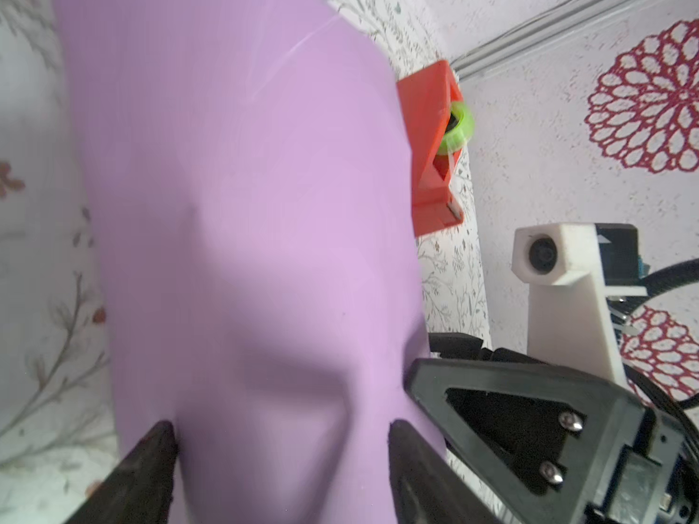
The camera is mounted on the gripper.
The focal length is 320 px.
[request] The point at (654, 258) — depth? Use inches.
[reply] 23.2
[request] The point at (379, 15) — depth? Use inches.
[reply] 15.0
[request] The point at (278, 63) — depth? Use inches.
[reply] 3.6
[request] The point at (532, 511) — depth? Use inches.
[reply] 5.7
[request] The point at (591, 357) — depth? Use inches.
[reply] 6.9
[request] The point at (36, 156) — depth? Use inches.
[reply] 3.8
